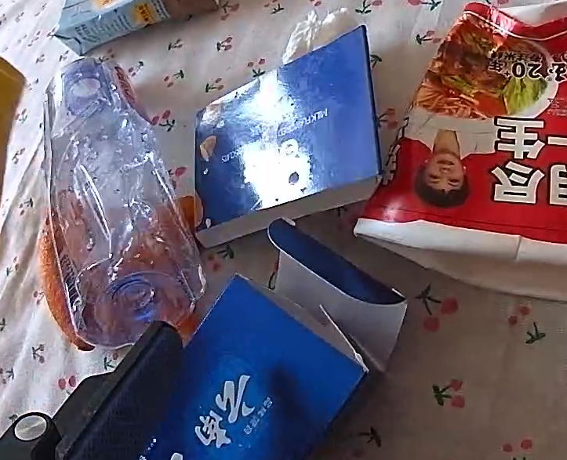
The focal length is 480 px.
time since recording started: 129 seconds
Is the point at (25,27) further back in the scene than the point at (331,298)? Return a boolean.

True

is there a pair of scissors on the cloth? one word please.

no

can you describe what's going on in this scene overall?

a bunch of packaging is scattered over a pale cloth with a red cherry print. there's a crushed clear bottle with something orange under it, some blue cardboard boxes, and a red and white food packet with a person's face on it. a black piece of the gripper pokes in from the lower left.

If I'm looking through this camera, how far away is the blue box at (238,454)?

13.8 centimetres.

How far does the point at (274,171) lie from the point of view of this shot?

16.9 centimetres.

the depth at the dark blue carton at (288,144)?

16.7 centimetres.

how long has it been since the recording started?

it's been 129 seconds since the recording started.

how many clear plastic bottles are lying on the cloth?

there's one clear plastic bottle.

